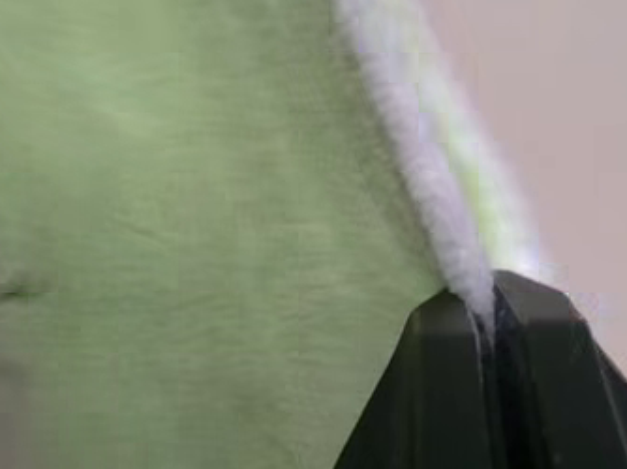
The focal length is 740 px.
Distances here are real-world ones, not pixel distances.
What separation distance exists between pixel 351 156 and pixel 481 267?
0.026m

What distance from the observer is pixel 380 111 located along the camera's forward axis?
97 millimetres

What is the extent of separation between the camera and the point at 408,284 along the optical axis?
0.094 m

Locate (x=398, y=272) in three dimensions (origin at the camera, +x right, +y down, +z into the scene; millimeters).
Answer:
(11, 5, 96)

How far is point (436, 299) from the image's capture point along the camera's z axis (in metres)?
0.085

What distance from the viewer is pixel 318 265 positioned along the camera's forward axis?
10.5cm

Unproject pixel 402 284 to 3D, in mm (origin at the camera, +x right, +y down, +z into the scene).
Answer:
(12, 6, 95)

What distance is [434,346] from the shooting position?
0.238 feet

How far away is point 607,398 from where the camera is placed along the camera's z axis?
0.212 ft

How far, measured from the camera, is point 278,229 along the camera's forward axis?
109 millimetres

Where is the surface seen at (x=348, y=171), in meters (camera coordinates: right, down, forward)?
(0.005, -0.009, 0.103)

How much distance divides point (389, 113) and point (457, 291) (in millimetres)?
25

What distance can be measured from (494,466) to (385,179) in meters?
0.045

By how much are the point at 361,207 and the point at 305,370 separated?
0.081 feet

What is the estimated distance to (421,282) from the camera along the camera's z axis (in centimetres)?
9.0

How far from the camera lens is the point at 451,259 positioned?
0.087 meters
